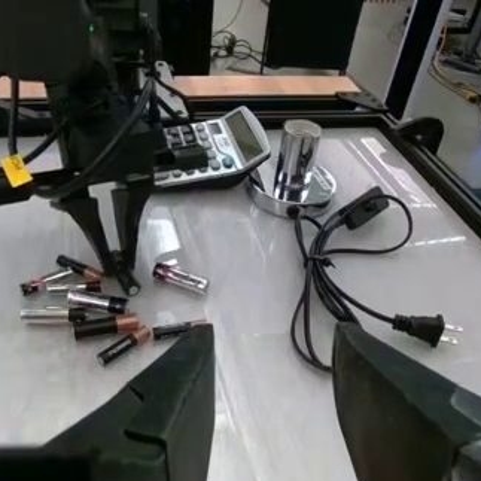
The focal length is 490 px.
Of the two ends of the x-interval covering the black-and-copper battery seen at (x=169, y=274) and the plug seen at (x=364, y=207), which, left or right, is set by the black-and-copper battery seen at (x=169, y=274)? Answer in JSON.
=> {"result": "left"}
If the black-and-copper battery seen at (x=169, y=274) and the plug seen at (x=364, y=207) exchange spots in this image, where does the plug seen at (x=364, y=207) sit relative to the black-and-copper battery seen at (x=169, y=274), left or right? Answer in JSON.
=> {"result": "left"}
